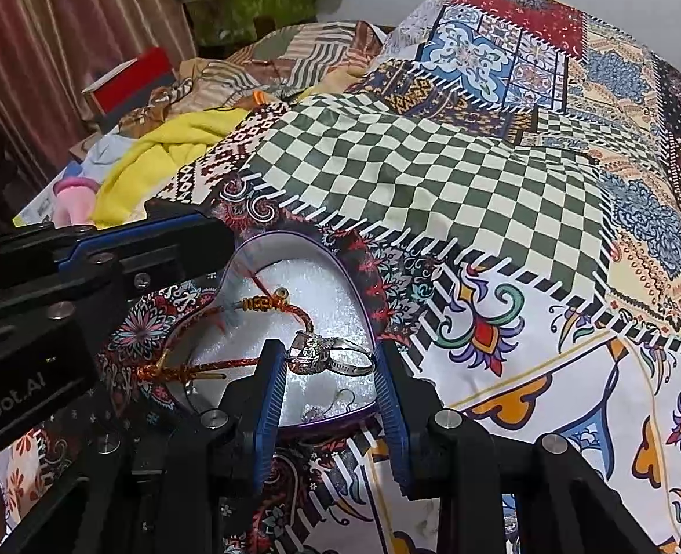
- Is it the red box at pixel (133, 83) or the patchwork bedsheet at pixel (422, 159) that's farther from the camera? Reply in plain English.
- Depth comparison of the red box at pixel (133, 83) and the patchwork bedsheet at pixel (422, 159): the farther is the red box.
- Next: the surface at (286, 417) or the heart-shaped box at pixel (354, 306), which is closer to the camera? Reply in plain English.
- Between the surface at (286, 417) and the heart-shaped box at pixel (354, 306), the one more in the foreground is the surface at (286, 417).
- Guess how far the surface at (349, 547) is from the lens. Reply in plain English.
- In camera coordinates, the surface at (349, 547) has a depth of 4.8 inches.
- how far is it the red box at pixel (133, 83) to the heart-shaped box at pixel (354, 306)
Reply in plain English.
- Measured point to point, the red box at pixel (133, 83) and the heart-shaped box at pixel (354, 306) are 42.7 inches apart.
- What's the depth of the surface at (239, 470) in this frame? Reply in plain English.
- The distance between the lens and the surface at (239, 470) is 2.6 inches.
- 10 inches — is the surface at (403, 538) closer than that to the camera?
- yes
